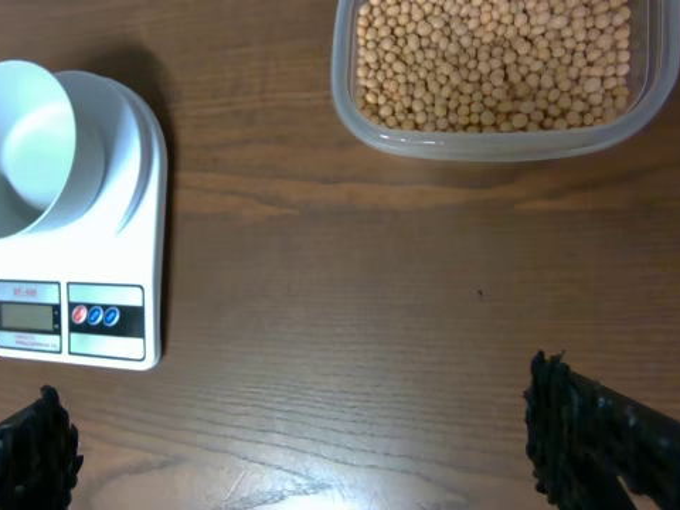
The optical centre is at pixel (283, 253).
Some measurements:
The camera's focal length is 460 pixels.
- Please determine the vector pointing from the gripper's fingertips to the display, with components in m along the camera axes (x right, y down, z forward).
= (-0.205, 0.015, 0.264)
